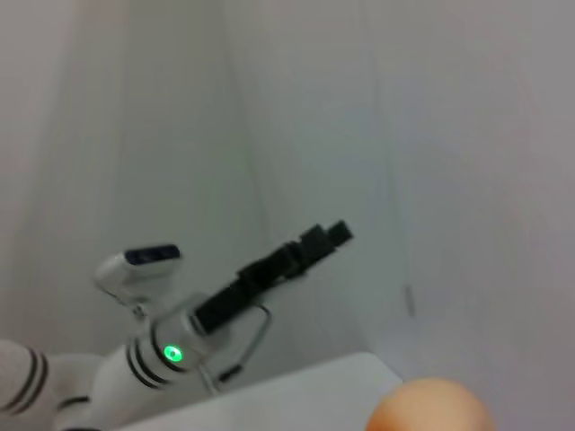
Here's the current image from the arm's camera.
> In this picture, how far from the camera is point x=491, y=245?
48.4 centimeters
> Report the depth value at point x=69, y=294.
85.0 centimeters
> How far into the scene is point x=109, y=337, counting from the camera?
88.5 centimeters
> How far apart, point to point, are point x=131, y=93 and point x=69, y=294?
32.3 centimeters
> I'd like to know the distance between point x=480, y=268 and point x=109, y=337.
62.3 centimeters
